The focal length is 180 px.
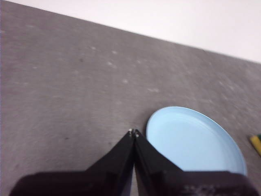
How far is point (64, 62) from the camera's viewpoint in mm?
462

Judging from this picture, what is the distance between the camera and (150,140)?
1.151ft

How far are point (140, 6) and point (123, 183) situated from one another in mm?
697

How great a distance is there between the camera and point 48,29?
0.557 meters

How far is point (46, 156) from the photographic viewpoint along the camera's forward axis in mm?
280

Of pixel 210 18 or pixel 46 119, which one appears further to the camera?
pixel 210 18

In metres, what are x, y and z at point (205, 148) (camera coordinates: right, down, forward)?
(0.148, 0.103, 0.383)

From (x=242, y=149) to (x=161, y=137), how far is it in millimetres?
206

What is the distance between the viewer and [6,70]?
38.3 centimetres

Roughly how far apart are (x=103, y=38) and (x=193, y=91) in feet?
1.103

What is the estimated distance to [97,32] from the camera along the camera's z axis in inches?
25.51

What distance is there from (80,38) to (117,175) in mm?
569

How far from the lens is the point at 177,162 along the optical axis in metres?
0.338

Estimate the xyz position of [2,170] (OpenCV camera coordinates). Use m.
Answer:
(-0.177, 0.097, 0.249)

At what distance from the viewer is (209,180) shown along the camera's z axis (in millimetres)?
53

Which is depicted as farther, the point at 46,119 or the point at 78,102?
the point at 78,102

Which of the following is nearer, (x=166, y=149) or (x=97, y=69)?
(x=166, y=149)
